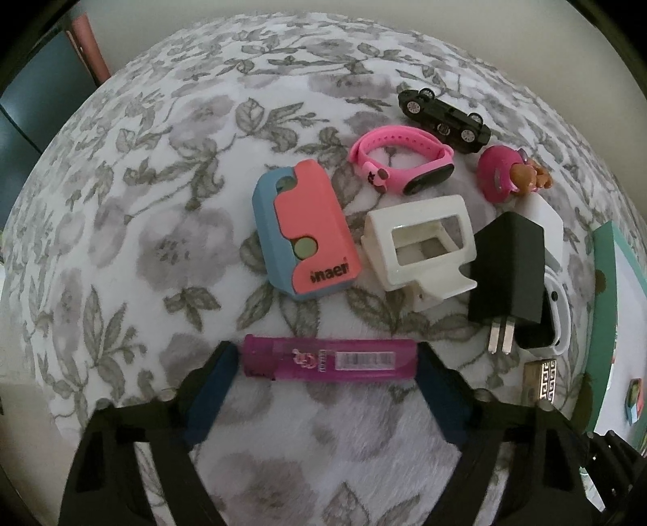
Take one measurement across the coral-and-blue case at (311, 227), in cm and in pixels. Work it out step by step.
Physical size ≈ 4.2 cm
Edge pixels: (260, 243), (345, 218)
Size in the image = √((345 − 260)² + (243 − 218)²) = 89 px
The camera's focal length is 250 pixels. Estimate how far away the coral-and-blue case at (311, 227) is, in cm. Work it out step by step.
Distance = focal length × physical size ÷ size in the image = 250 × 4.2 ÷ 89 = 11.8 cm
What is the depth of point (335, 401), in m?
0.110
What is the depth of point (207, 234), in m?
0.134
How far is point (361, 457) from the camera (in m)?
0.101
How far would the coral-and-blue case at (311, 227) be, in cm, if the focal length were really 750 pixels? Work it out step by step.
Distance = focal length × physical size ÷ size in the image = 750 × 4.2 ÷ 89 = 35.4 cm
